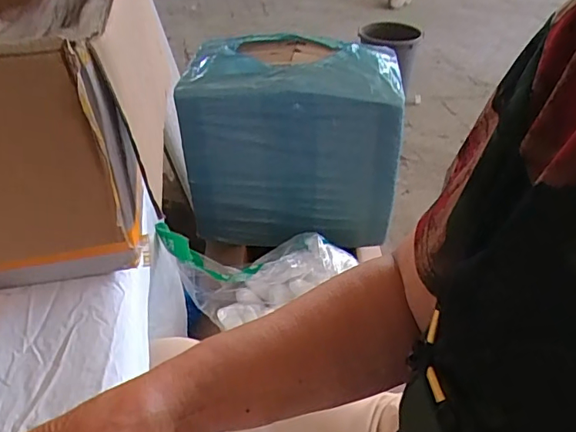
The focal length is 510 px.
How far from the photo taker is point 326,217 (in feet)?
3.414

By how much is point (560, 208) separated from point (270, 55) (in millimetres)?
894

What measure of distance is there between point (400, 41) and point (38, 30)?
6.130 feet

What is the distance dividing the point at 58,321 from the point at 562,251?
0.394 meters

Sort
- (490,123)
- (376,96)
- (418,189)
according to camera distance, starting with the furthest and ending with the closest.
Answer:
(418,189)
(376,96)
(490,123)

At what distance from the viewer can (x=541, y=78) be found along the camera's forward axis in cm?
23.6

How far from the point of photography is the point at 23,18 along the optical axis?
1.883 feet

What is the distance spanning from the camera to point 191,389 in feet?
0.947

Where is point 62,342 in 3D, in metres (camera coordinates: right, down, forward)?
(-0.186, 0.105, 0.422)

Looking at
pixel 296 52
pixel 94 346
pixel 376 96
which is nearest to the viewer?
pixel 94 346

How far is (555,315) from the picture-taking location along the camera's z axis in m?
0.216

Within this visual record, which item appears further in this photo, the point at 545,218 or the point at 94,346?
the point at 94,346

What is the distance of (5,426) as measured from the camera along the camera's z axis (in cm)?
36.3

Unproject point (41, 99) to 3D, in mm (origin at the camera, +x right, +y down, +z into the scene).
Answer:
(-175, -82, 363)

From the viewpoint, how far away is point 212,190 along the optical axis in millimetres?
1042

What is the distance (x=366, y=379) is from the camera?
1.166ft

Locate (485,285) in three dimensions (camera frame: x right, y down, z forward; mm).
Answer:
(93, 32, 240)

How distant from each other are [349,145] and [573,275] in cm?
75.4

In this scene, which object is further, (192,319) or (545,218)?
(192,319)

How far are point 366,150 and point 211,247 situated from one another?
39.3cm

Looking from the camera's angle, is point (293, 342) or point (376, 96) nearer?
point (293, 342)

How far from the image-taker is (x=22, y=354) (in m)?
0.411

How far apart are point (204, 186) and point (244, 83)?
0.746 feet
